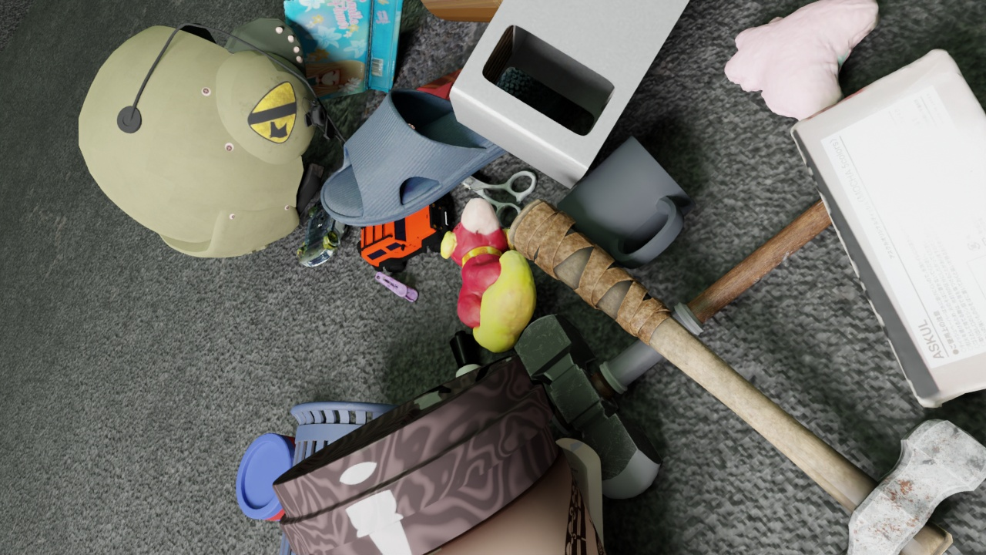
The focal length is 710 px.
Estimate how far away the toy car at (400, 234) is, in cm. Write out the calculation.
Edges: (359, 252), (454, 215)
True size across the line of sight ≈ 10.2 cm
Size in pixels = √((454 − 359)² + (252 − 215)²) = 102 px
Depth = focal length × true size / size in pixels = 710 × 10.2 / 102 = 71.0 cm
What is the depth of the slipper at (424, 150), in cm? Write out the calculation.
Edges: (451, 101), (342, 223)
True size across the line of sight ≈ 15.3 cm
Size in pixels = √((451 − 342)² + (223 − 101)²) = 164 px
Depth = focal length × true size / size in pixels = 710 × 15.3 / 164 = 66.2 cm
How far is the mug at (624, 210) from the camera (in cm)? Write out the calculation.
Edges: (592, 170), (665, 249)
True size across the line of sight ≈ 8.0 cm
Size in pixels = √((665 − 592)² + (249 − 170)²) = 108 px
Depth = focal length × true size / size in pixels = 710 × 8.0 / 108 = 52.6 cm
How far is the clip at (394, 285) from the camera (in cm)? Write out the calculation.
Edges: (374, 276), (417, 298)
True size across the line of sight ≈ 4.8 cm
Size in pixels = √((417 − 374)² + (298 − 276)²) = 48 px
Depth = focal length × true size / size in pixels = 710 × 4.8 / 48 = 71.0 cm
